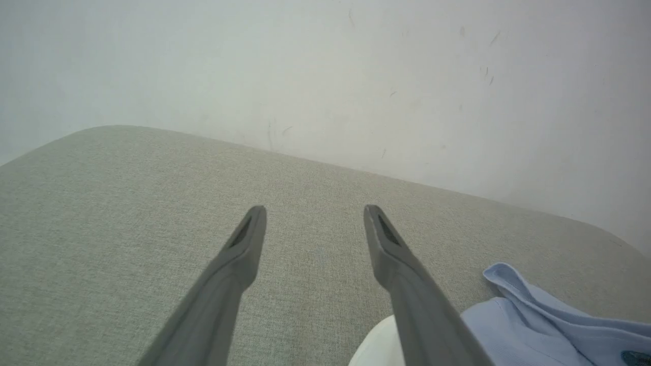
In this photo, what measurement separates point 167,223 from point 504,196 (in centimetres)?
72.7

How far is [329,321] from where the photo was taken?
18.5 cm

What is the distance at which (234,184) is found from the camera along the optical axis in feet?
1.01

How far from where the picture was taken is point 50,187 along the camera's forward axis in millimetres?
246

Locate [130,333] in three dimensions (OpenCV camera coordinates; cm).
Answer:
(-12.3, 9.9, 15.5)

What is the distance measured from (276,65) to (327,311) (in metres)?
0.45

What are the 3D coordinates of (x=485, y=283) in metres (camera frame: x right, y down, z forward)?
(0.165, 0.107, 0.248)

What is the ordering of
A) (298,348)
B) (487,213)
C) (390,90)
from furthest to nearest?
(390,90) → (487,213) → (298,348)

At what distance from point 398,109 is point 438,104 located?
0.08 m

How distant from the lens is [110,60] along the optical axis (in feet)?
1.61

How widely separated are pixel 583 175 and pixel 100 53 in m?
1.13

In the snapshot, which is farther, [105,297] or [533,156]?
[533,156]

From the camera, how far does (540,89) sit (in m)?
0.49

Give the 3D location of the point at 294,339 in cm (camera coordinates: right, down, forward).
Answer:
(-2.0, 11.1, 17.1)

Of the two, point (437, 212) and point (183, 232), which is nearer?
point (183, 232)

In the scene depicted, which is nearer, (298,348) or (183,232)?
(298,348)

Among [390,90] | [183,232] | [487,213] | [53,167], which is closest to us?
[183,232]

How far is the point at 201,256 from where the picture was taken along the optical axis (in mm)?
210

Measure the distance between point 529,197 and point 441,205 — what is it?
0.43 metres

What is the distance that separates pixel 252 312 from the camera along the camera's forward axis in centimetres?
18.0

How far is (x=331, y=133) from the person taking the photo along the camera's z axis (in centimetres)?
55.9

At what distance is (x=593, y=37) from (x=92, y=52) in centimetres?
97.7

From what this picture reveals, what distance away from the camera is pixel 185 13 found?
446 millimetres
